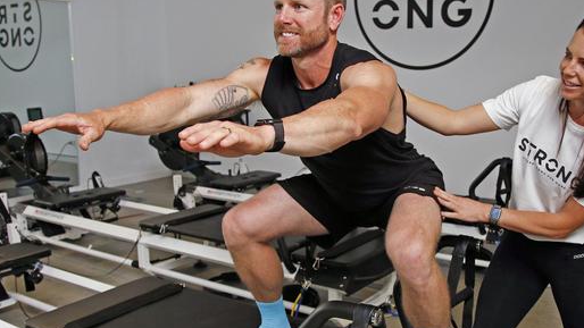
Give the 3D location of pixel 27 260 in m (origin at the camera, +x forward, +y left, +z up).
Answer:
(2.92, 1.32, -0.48)

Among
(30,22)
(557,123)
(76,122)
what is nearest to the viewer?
(76,122)

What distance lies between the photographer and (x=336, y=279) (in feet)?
8.60

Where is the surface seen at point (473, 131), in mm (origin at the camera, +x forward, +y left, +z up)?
(2043, -636, 116)

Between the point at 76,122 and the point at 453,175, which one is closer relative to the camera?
the point at 76,122

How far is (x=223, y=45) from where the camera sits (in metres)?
6.64

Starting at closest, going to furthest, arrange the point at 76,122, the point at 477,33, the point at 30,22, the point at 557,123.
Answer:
1. the point at 76,122
2. the point at 557,123
3. the point at 477,33
4. the point at 30,22

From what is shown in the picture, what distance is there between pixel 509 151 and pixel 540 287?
334cm

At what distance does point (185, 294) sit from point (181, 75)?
193 inches

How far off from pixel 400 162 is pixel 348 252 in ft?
3.28

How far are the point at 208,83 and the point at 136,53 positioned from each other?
5.28 m

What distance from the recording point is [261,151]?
116 centimetres

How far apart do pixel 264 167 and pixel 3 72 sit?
118 inches

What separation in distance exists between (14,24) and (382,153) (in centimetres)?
551

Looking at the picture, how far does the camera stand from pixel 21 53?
20.3ft

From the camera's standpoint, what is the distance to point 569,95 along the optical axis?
1640mm

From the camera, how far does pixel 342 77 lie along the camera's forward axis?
170 cm

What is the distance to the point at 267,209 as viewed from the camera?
1934 mm

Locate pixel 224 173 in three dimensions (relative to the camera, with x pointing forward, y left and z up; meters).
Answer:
(6.66, 0.77, -0.10)

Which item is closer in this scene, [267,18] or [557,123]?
[557,123]

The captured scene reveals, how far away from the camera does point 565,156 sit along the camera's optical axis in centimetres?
173

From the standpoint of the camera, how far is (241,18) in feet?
21.2

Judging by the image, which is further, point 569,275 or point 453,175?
point 453,175
